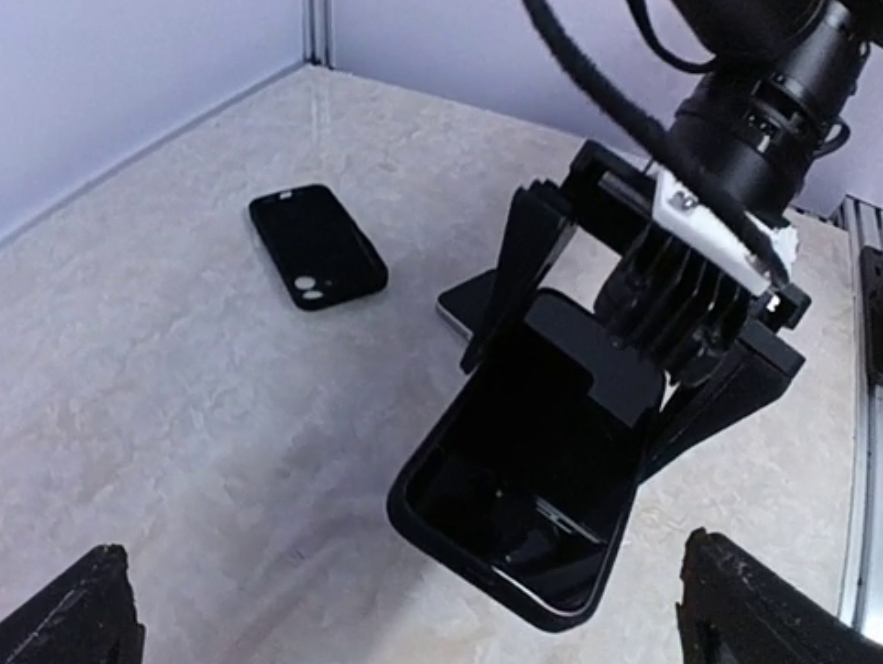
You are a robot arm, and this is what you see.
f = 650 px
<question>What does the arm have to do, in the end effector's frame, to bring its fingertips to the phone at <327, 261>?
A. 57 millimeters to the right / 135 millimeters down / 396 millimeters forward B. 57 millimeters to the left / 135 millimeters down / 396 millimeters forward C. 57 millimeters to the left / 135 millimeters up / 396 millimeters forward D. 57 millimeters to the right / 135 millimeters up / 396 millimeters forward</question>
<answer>B.</answer>
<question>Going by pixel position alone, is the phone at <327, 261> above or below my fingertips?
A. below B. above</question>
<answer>B.</answer>
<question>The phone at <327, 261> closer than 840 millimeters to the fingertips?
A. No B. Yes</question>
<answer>B.</answer>
